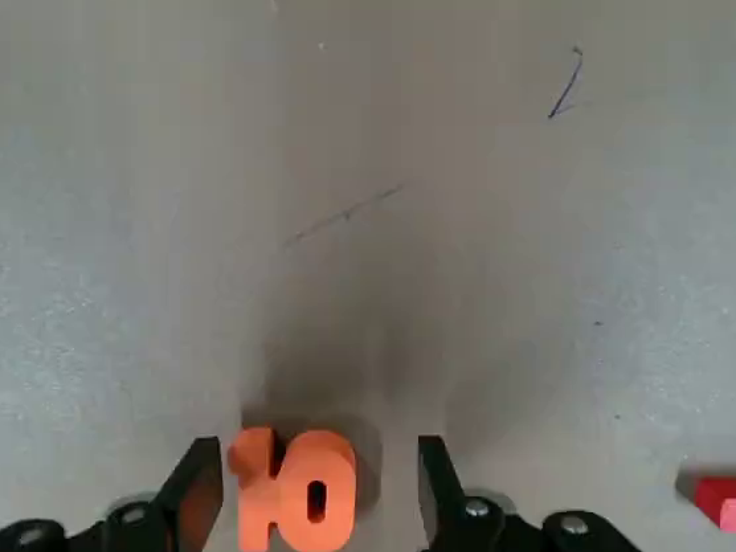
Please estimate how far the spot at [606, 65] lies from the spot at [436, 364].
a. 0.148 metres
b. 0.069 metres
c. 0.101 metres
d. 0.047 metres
c

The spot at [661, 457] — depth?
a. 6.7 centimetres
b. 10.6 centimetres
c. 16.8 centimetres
c

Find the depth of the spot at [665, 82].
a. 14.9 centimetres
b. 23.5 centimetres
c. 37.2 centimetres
a

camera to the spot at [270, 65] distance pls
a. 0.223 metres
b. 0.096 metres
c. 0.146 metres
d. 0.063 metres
c

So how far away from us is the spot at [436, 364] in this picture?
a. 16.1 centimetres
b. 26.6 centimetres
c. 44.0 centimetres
a

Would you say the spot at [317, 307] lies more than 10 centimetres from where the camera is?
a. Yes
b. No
a

